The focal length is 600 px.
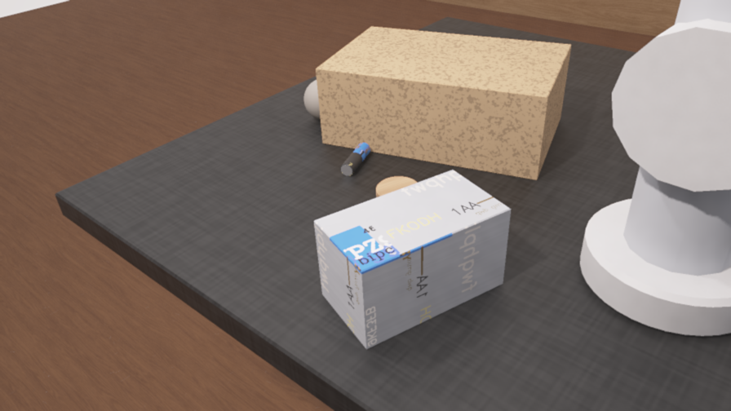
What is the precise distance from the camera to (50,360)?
1547 mm

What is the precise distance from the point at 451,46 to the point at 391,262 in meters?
0.36

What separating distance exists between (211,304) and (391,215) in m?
0.16

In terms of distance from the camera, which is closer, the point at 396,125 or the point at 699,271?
the point at 699,271

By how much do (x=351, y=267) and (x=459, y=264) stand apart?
0.280ft

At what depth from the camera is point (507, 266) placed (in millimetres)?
491

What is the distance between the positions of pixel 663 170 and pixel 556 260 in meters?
0.14

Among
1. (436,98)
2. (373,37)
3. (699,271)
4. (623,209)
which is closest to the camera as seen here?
(699,271)

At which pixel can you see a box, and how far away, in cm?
[445,98], 59.0 cm

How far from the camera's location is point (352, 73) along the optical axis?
0.62m

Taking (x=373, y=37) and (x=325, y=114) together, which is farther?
(x=373, y=37)

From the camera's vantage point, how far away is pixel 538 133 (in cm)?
57.0

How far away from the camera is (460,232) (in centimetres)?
41.5

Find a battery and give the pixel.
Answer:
(355, 159)

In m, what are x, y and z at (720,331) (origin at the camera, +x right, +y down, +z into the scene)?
(0.245, 0.087, 0.412)

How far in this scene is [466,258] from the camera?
1.418 ft

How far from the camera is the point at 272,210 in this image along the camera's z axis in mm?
574

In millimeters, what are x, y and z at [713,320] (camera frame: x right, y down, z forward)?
(236, 78, 406)

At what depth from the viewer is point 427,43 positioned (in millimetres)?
681
